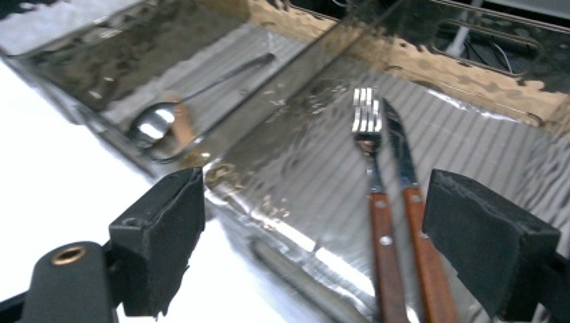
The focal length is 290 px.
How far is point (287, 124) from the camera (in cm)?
19.2
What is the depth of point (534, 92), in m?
0.250
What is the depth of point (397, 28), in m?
0.279
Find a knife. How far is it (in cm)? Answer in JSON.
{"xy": [438, 306], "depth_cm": 16.4}
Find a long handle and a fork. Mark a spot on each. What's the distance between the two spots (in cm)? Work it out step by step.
Long handle: at (389, 279), depth ≈ 17.7 cm
Fork: at (367, 124), depth ≈ 26.6 cm
Difference in the image plane ≈ 10.6 cm
Depth difference = 26.6 - 17.7 = 8.9 cm
Straight-line distance = sqrt(difference in the image plane^2 + depth difference^2) = sqrt(10.6^2 + 8.9^2) = 13.8 cm
